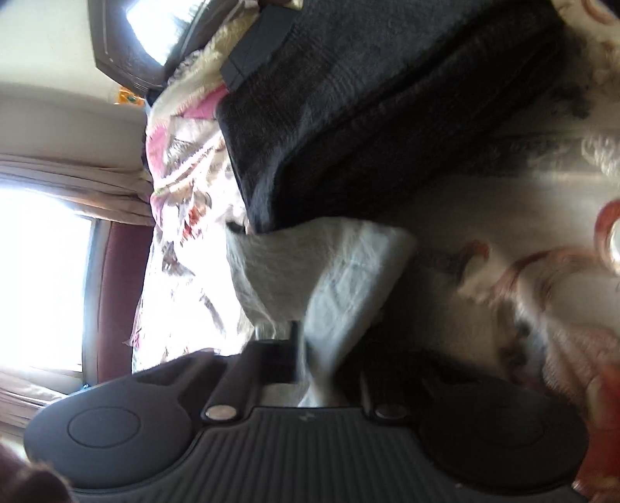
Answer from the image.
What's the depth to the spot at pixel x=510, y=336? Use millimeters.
73 millimeters

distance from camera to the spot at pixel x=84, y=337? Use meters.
1.81 meters

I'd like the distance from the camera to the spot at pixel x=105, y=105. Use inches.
56 inches

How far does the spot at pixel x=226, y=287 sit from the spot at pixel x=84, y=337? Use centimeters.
242 centimeters

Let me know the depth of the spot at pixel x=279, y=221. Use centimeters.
11 centimeters

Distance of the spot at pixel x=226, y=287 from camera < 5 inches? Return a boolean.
false

